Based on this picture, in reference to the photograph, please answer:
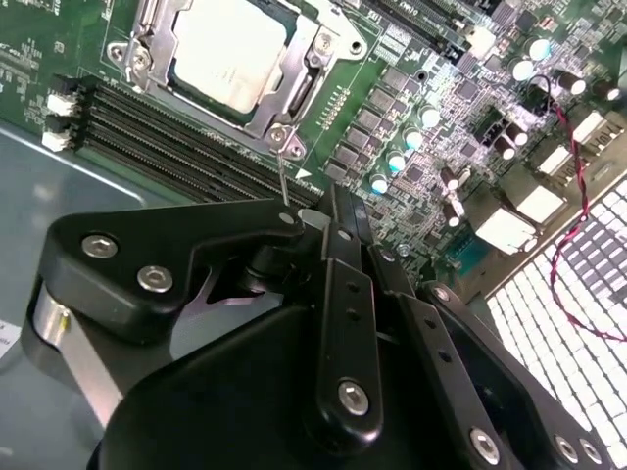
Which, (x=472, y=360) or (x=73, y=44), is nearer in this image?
(x=472, y=360)

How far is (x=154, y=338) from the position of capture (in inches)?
2.91

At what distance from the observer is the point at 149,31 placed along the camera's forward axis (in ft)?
0.552

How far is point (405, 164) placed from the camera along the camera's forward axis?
0.200 meters

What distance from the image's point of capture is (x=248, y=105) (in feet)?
0.595

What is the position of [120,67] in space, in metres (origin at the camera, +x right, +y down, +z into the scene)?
(-0.090, -0.078, 0.182)

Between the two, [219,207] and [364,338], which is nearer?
[364,338]

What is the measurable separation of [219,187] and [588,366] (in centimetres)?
18.2

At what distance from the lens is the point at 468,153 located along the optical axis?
193mm

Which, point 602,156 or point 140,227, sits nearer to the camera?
point 140,227

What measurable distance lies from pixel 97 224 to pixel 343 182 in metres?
0.144

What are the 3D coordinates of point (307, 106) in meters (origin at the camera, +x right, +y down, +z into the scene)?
(-0.002, -0.059, 0.183)

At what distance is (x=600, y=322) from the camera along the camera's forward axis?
14.0 cm

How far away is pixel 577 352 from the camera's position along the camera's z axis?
142 mm

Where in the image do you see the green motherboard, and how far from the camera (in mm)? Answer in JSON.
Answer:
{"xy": [59, 39], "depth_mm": 178}

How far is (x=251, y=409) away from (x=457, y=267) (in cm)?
18.8

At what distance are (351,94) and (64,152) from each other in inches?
6.06

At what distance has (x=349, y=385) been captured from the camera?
0.218ft
